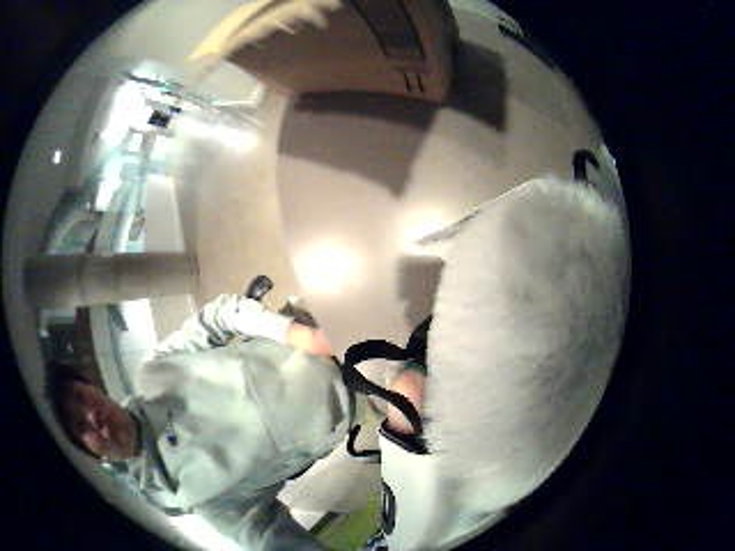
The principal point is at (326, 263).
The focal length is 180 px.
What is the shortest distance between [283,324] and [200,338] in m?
0.224

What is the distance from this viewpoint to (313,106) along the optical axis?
0.203 m

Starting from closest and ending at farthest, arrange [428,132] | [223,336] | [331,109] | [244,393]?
[428,132] < [331,109] < [244,393] < [223,336]

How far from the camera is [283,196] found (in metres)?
0.236

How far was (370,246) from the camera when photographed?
0.586ft

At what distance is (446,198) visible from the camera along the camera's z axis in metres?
0.138

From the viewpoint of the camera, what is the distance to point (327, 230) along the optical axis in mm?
204

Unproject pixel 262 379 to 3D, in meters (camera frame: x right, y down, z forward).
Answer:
(-0.126, 0.234, 0.304)

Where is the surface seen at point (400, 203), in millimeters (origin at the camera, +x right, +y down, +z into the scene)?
(72, -59, 160)

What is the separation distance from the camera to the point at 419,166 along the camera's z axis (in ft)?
0.483

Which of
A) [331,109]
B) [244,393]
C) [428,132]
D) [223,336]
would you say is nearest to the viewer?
[428,132]

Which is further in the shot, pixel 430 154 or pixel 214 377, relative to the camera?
pixel 214 377

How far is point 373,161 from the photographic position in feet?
0.559

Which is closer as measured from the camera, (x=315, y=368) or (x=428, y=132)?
(x=428, y=132)

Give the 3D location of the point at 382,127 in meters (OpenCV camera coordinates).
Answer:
(0.062, -0.150, 0.161)

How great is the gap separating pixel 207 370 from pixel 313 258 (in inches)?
13.00

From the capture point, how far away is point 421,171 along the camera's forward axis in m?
0.147

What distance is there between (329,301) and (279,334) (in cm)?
22.5

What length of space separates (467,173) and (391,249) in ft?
0.344

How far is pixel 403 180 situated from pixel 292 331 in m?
0.345

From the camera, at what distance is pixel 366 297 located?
184mm

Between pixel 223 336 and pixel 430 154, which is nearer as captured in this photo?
pixel 430 154

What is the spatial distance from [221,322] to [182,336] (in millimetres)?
118
